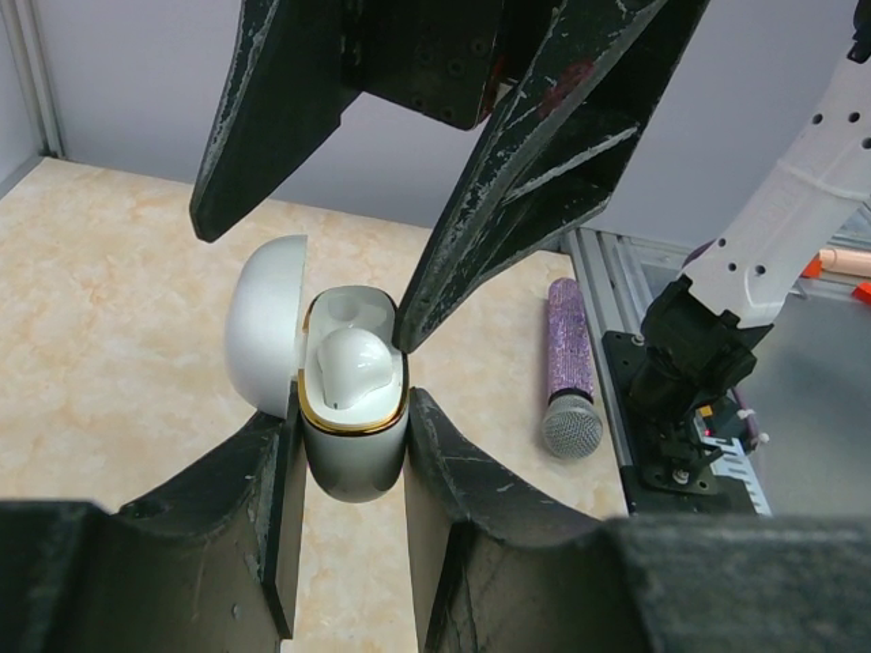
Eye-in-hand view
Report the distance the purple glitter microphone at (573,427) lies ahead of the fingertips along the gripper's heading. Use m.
0.181 m.

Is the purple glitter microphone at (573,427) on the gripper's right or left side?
Right.

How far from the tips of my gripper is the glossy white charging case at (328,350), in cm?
3.7 cm.

